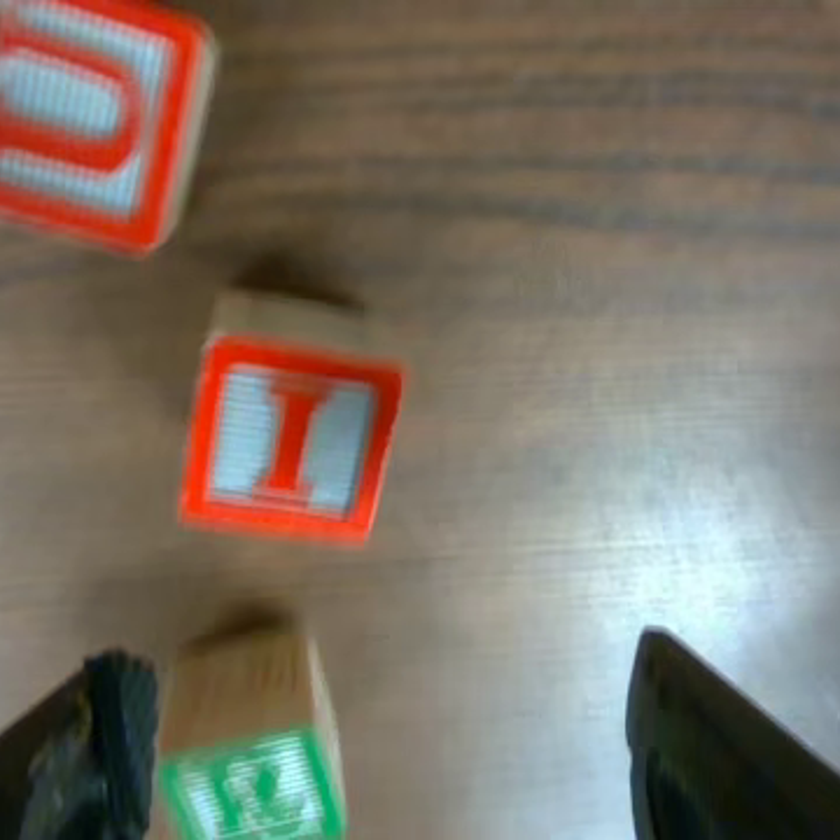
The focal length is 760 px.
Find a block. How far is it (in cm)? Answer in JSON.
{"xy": [299, 376], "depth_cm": 11.1}
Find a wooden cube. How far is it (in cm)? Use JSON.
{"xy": [248, 743], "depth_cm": 12.7}
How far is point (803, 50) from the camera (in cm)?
13.1
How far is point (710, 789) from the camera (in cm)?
7.6
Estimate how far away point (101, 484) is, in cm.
14.7
